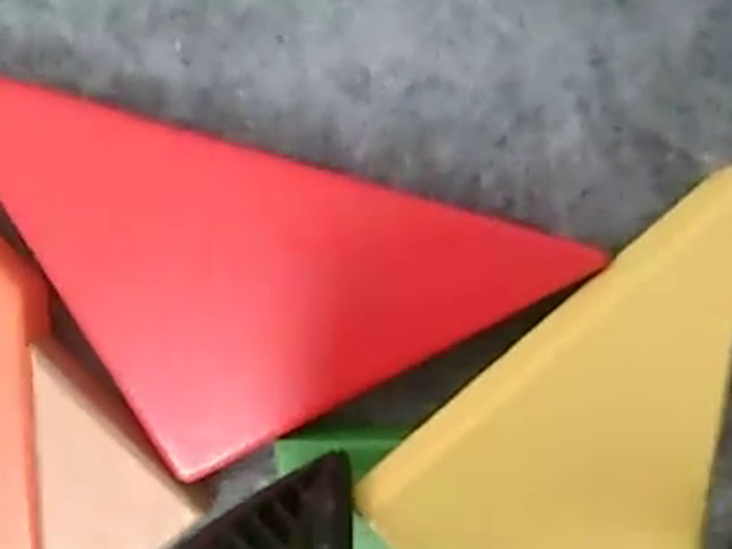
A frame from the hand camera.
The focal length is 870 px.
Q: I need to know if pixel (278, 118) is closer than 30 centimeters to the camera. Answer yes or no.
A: Yes.
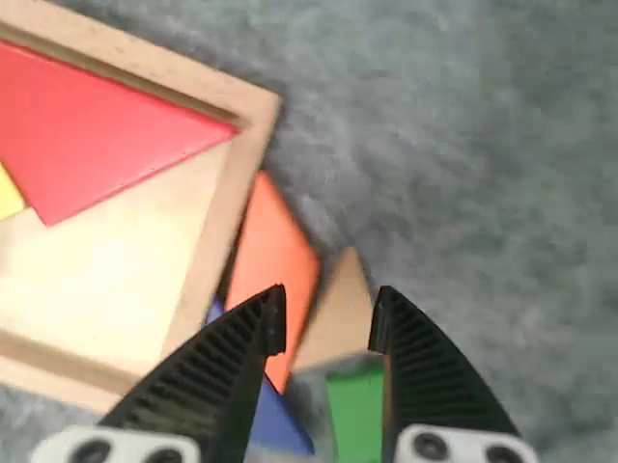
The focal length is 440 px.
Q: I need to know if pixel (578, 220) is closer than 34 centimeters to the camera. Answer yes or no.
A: Yes.
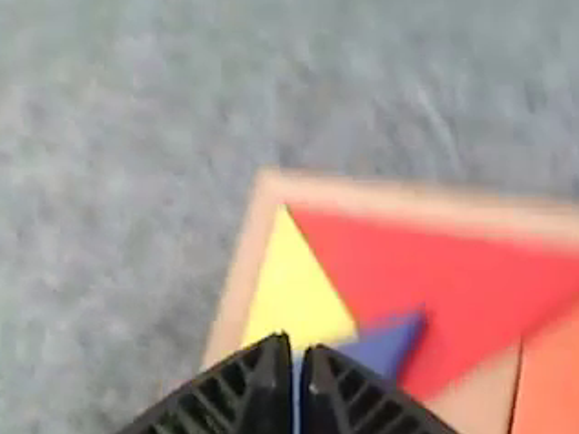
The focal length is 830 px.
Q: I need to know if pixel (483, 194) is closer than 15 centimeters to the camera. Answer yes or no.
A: No.
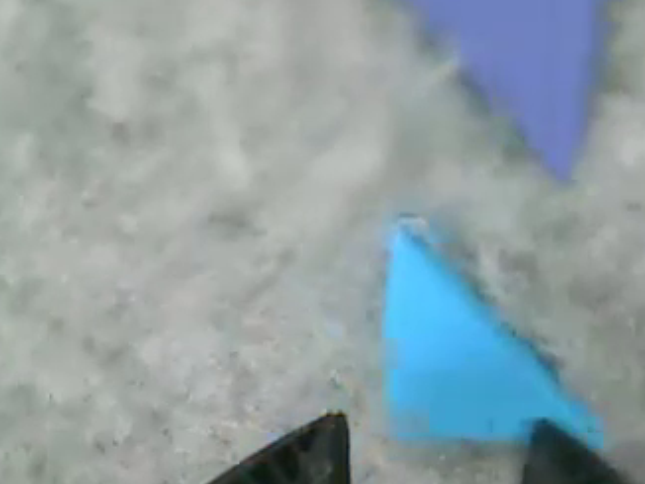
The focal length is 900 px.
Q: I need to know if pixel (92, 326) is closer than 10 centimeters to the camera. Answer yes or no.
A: No.
